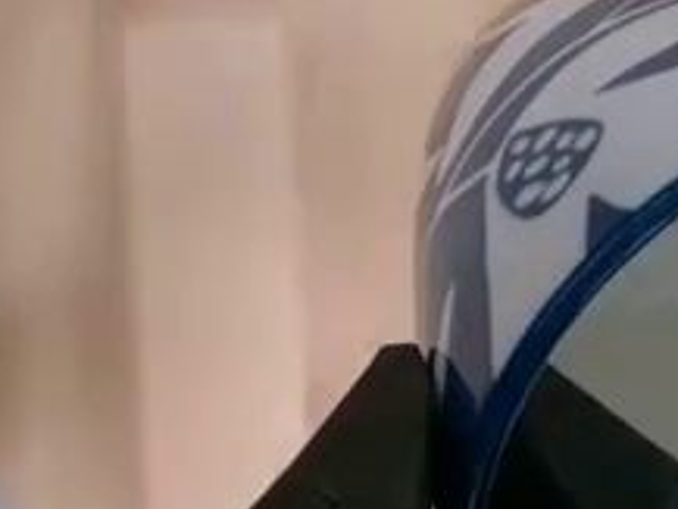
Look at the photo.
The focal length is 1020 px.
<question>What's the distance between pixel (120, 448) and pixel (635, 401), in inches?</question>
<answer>6.7 in</answer>
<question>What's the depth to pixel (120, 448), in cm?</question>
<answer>26.5 cm</answer>
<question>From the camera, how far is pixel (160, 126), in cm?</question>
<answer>25.2 cm</answer>
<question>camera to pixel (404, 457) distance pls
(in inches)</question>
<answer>3.1 in</answer>
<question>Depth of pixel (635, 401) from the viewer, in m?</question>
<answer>0.128 m</answer>
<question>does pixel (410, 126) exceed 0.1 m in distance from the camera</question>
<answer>Yes</answer>
